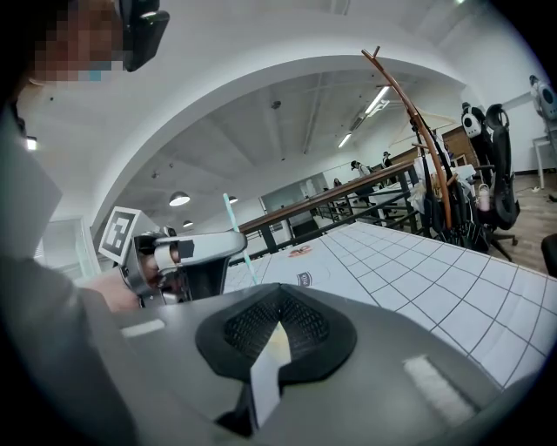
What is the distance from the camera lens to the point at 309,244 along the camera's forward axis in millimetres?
707

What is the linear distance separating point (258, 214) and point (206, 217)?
220.6 centimetres

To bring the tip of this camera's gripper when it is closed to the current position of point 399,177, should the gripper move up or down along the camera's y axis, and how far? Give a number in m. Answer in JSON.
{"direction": "up", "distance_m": 0.437}

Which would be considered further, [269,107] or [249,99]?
[269,107]

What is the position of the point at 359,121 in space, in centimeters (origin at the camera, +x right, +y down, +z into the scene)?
(251.0, -313.2, 322.5)

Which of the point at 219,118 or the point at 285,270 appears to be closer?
the point at 285,270

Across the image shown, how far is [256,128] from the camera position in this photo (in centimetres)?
333.6

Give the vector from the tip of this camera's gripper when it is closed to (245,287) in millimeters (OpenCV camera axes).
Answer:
(-131, 212, 376)

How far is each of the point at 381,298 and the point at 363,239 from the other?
0.319 metres

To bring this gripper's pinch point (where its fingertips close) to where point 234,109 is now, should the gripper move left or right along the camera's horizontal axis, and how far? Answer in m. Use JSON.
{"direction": "left", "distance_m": 1.040}

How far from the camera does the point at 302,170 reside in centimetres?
530.9

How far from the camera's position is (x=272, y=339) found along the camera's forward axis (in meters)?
0.209

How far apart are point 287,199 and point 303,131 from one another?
2724mm

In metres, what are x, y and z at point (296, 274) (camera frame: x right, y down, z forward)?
(0.055, 0.192, 0.443)

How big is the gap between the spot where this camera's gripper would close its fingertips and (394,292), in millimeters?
263

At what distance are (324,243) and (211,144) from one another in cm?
401.2

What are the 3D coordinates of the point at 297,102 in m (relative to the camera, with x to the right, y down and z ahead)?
(0.433, -3.084, 2.756)

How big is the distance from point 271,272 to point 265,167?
5.569 meters

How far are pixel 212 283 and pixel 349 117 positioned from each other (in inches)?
227.63

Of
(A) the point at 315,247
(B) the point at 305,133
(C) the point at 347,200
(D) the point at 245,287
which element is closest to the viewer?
(D) the point at 245,287

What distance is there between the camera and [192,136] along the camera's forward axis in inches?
100.95

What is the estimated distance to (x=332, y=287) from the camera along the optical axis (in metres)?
0.303

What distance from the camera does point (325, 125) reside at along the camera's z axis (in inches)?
161.10

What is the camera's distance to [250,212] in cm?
539.8

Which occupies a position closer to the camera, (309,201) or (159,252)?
(159,252)

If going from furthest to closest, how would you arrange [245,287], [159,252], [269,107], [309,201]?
1. [269,107]
2. [309,201]
3. [245,287]
4. [159,252]

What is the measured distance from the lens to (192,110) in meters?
0.850
